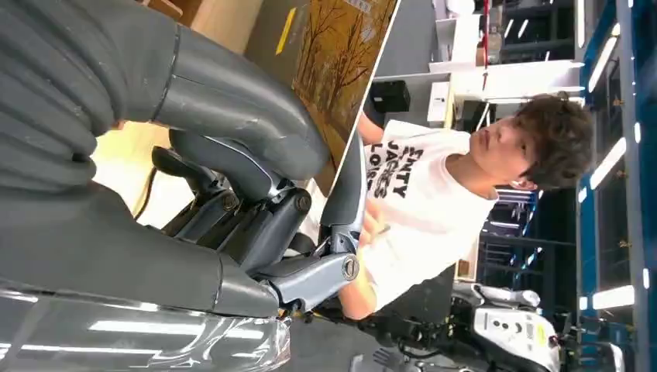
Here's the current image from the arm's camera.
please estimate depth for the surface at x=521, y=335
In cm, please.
158.7 centimetres.
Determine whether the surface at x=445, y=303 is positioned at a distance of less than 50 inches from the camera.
Yes.
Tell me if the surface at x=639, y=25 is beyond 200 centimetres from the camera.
Yes.
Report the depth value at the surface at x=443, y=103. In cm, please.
209.8 centimetres.
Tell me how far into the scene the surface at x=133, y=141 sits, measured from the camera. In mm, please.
384 millimetres.
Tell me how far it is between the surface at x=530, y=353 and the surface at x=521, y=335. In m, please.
0.083 metres.
